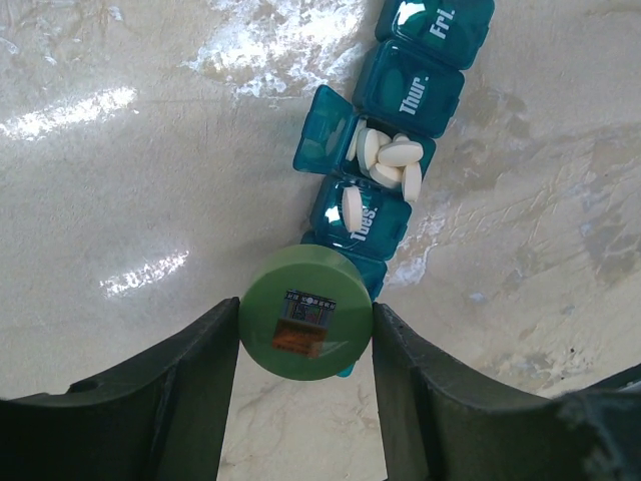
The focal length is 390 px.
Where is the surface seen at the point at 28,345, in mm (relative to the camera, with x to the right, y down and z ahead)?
(-138, 47, 179)

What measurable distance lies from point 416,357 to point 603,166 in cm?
19.6

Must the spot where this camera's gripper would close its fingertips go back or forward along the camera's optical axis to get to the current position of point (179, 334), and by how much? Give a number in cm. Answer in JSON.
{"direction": "back", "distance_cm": 4.3}

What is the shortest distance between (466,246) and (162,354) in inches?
6.66

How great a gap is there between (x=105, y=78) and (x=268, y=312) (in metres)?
0.11

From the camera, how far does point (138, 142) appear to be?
0.16m

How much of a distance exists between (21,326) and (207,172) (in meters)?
0.11

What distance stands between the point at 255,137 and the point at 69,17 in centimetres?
8.0

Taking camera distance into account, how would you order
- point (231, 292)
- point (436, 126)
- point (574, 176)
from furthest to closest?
point (574, 176)
point (231, 292)
point (436, 126)

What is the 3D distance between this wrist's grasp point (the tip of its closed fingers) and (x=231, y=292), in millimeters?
58

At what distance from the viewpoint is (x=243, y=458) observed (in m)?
0.23

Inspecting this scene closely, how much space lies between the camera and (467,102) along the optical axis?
0.613 ft

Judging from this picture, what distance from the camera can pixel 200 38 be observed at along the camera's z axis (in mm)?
155

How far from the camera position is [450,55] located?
0.507ft

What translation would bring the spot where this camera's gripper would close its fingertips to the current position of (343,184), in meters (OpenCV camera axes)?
(0.015, -0.049, 0.014)

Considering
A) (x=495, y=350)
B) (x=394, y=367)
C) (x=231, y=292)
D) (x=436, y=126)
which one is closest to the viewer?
(x=394, y=367)

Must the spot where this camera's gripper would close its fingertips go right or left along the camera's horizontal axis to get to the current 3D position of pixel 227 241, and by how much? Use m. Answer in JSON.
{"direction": "left", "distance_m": 0.038}

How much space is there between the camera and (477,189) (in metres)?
0.20

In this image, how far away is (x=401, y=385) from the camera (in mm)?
90

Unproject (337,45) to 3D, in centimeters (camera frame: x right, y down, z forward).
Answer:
(0.4, -8.5, 16.6)

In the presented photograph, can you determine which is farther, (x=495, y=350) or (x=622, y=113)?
(x=495, y=350)

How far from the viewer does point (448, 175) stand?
197mm

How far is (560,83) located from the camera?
194 millimetres

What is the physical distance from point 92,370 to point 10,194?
0.09m

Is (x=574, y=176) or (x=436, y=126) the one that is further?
(x=574, y=176)

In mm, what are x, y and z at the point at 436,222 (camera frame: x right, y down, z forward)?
(57, -11, 204)

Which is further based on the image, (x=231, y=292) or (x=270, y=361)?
(x=231, y=292)
